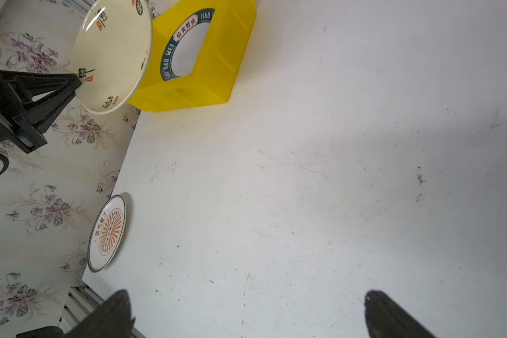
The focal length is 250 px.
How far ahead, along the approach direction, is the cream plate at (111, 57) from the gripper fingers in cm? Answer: 29.2 cm
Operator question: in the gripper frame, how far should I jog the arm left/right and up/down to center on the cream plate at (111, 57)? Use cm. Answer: Left 17.6 cm, up 5.8 cm
